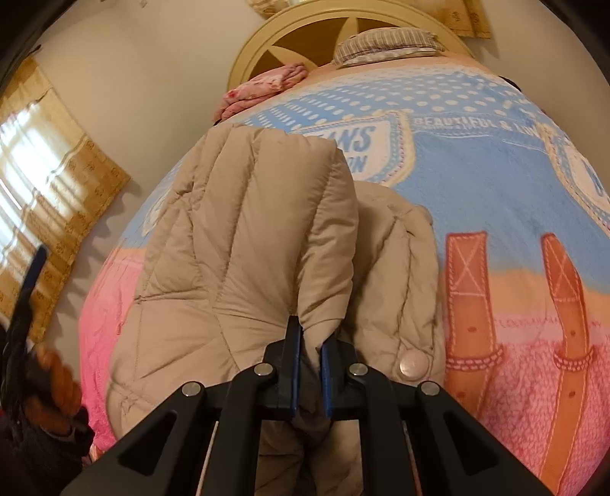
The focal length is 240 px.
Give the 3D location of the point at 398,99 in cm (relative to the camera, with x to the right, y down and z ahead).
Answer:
(24.0, -43.4, 46.7)

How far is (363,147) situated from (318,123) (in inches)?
8.84

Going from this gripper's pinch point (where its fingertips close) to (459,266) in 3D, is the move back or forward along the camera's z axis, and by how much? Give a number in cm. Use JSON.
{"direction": "forward", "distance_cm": 6.7}

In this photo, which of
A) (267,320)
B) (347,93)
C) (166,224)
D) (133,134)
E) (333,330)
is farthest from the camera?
(133,134)

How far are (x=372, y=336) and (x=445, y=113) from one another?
506 mm

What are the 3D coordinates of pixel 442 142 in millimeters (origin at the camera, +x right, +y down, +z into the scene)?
(226, -204, 304)

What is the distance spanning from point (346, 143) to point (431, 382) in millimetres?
452

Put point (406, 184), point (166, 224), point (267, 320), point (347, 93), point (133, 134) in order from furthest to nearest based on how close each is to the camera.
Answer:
1. point (133, 134)
2. point (347, 93)
3. point (406, 184)
4. point (166, 224)
5. point (267, 320)

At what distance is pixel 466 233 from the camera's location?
0.21 m

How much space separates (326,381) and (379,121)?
51.4 centimetres

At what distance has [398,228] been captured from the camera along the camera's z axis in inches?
5.51

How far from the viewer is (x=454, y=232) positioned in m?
0.22

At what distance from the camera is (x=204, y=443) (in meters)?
0.05

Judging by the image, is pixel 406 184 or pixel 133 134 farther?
pixel 133 134

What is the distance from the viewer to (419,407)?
61 millimetres

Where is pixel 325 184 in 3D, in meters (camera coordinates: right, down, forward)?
(0.009, -0.042, 0.117)

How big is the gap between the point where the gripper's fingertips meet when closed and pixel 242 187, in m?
0.09

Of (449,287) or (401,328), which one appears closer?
(401,328)

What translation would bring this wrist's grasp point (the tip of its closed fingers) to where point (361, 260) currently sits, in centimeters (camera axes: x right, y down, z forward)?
(3.0, -3.8, 0.4)

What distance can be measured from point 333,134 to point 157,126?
2.00 metres

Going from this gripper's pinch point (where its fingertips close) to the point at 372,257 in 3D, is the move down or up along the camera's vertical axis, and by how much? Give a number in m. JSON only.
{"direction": "up", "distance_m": 0.040}

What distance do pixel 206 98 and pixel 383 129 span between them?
2045 millimetres

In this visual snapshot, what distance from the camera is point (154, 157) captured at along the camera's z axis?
1567 millimetres

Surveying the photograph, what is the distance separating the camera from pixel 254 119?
838 mm

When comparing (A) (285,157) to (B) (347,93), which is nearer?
(A) (285,157)

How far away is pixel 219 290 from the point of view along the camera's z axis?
140 mm

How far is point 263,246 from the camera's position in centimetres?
12.6
